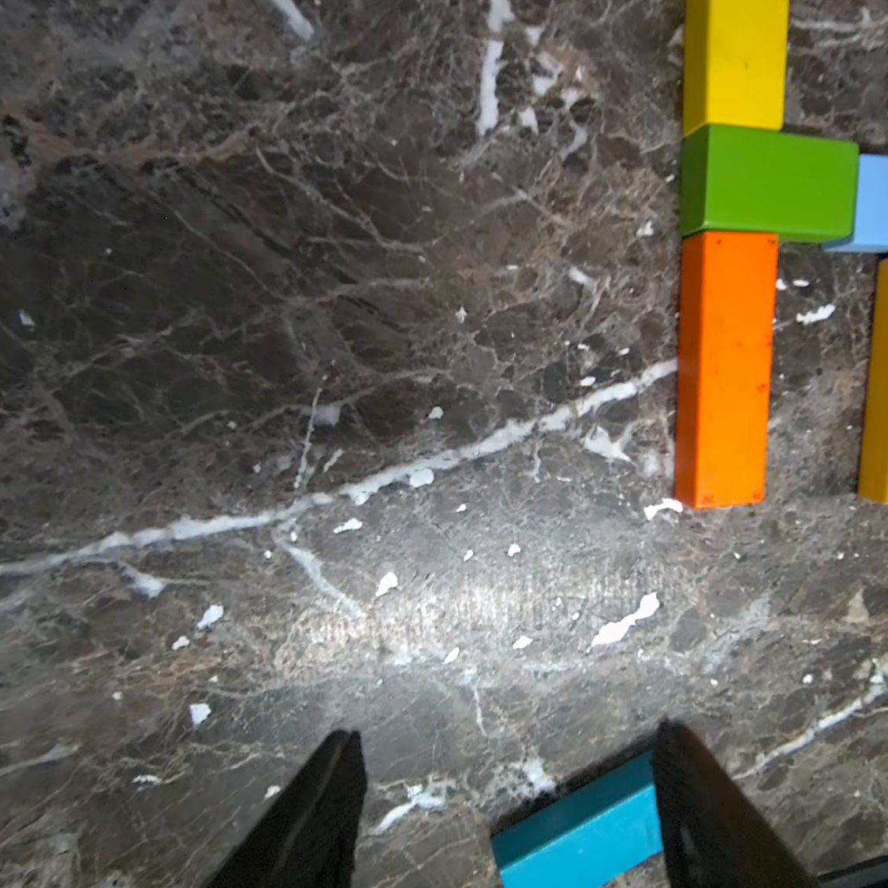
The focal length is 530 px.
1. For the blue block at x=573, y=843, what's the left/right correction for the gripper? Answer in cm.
2.7 cm right to line up with the blue block at x=573, y=843.
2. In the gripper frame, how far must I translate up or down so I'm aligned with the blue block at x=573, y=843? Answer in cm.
It's 12.1 cm down.
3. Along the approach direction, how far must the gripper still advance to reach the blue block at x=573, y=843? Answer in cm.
Around 5.0 cm to go.
